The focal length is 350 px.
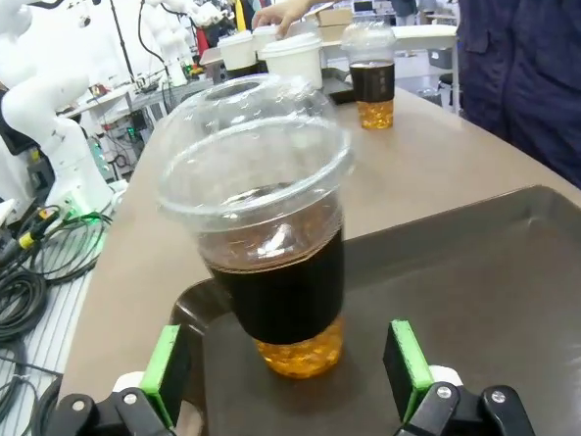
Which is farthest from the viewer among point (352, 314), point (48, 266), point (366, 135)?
point (48, 266)

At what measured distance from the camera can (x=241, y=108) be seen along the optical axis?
0.452 ft

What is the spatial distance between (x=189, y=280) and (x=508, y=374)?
0.287 metres

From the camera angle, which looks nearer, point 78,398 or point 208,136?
point 78,398

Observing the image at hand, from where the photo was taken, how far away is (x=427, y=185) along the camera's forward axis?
0.397 metres

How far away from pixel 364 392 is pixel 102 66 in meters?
2.702

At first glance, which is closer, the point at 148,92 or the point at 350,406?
the point at 350,406

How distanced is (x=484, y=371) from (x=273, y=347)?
5.53 inches

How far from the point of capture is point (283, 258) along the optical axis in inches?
5.68

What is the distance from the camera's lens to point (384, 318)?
0.824ft

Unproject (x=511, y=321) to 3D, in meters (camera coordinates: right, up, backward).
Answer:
(0.165, -0.076, -0.220)

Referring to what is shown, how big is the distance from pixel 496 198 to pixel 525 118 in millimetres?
301

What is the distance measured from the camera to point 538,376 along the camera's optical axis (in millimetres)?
178

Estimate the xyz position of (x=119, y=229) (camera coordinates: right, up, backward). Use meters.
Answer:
(-0.233, -0.014, -0.445)

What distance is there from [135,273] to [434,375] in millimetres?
334

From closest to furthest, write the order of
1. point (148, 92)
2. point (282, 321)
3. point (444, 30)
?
point (282, 321)
point (444, 30)
point (148, 92)

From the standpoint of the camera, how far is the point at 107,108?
7.201ft

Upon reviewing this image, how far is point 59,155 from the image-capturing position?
718 millimetres

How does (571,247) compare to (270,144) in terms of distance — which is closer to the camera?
(270,144)

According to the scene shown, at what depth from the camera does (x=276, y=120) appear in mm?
133

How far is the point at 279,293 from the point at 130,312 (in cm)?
21.9

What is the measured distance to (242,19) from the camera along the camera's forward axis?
12.149 feet

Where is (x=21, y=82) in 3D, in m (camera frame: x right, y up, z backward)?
(-0.666, 0.343, -0.652)
